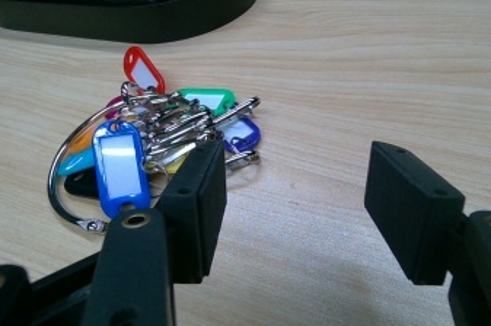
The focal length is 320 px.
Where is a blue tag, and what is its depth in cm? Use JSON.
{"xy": [117, 143], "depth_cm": 14.8}
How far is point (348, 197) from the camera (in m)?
0.143
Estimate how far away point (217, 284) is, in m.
0.125
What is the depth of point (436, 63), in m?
0.196
